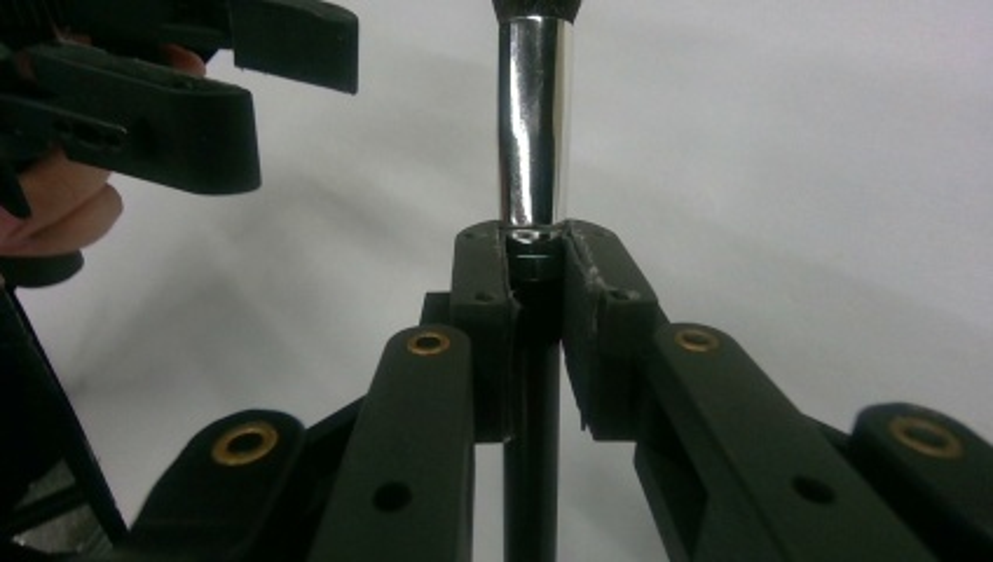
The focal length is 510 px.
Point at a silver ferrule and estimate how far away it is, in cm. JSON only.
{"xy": [535, 38], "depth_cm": 8.0}
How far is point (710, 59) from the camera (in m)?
0.194
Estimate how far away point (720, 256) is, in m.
0.160
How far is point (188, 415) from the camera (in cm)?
23.5
